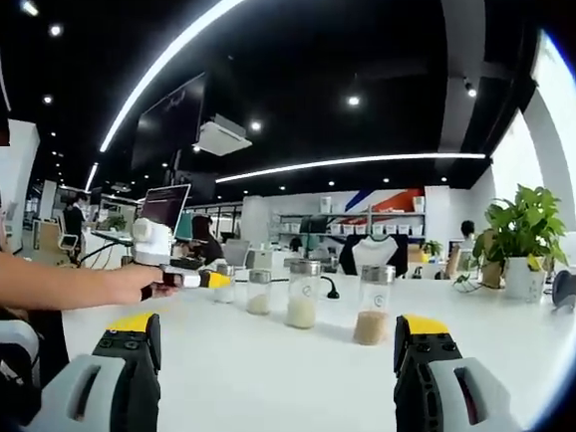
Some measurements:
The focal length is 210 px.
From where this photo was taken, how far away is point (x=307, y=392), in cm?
14.6 cm
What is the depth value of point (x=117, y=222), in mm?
2329 mm
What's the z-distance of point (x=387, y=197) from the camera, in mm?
4932 mm
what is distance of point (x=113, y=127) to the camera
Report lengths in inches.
92.8 in
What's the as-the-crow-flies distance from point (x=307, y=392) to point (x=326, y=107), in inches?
131.6 in
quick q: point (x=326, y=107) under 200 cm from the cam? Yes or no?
no
